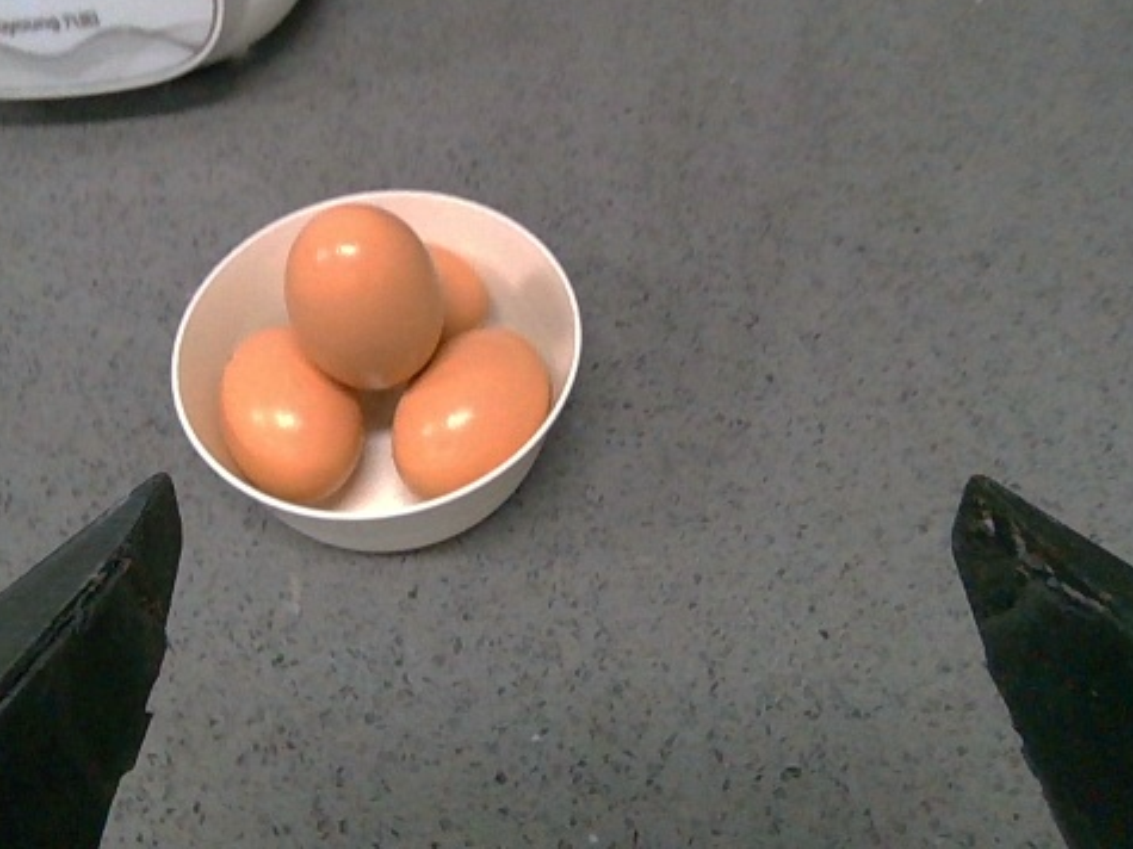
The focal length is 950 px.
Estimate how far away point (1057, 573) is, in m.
0.08
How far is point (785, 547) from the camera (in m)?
0.28
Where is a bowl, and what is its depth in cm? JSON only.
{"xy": [370, 516], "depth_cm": 24.2}
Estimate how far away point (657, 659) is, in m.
0.26
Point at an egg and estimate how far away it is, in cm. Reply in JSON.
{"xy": [478, 406], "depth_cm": 26.3}
